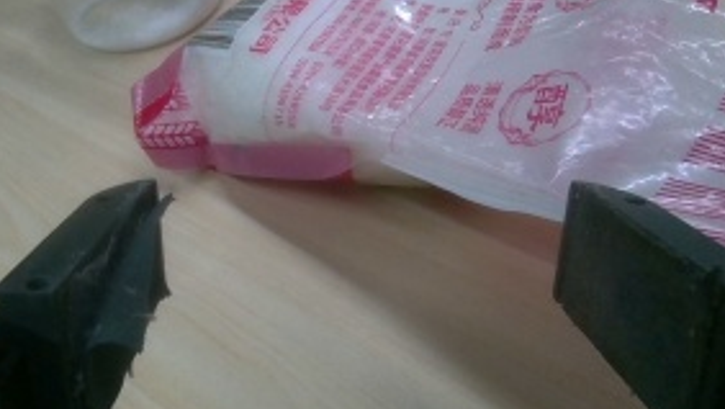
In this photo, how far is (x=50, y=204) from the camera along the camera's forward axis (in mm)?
192

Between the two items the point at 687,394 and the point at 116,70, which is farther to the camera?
the point at 116,70

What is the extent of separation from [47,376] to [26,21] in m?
0.27

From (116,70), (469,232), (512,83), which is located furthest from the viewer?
(116,70)

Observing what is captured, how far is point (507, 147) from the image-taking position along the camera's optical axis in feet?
0.43

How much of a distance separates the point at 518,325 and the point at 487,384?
0.02m

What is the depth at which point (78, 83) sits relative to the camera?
0.23m

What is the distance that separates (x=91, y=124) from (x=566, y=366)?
0.19 meters

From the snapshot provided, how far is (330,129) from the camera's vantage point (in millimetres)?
145

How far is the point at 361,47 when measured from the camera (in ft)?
0.51

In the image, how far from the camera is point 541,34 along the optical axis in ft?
0.49

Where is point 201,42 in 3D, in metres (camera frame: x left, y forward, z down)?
(0.053, 0.177, -0.053)

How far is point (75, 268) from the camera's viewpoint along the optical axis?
0.07 metres

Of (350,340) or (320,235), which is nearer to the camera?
(350,340)

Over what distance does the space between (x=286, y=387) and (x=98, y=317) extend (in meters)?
0.09

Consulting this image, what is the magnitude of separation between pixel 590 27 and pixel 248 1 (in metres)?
0.10

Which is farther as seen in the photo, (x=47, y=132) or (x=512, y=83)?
(x=47, y=132)

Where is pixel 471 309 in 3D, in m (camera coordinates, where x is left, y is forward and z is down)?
(-0.030, 0.160, 0.029)

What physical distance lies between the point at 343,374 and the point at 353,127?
6.5cm

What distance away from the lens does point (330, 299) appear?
0.16 meters

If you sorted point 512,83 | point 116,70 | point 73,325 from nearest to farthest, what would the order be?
point 73,325 < point 512,83 < point 116,70

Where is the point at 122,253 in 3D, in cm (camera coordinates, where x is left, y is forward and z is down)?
(3.5, 8.0, 0.7)

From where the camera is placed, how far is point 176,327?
16.1 cm
